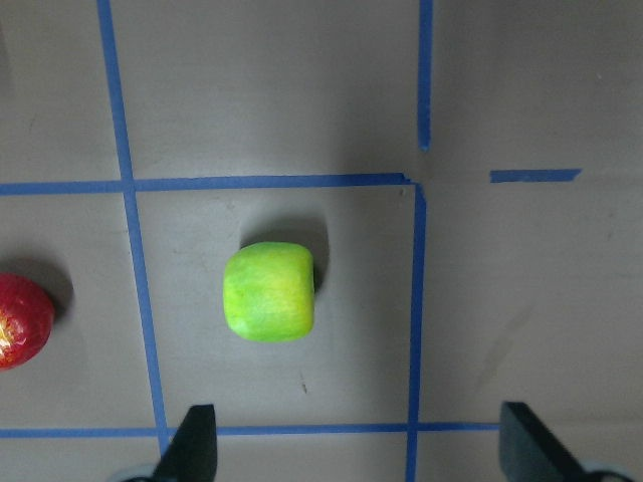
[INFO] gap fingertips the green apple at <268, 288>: 181 mm
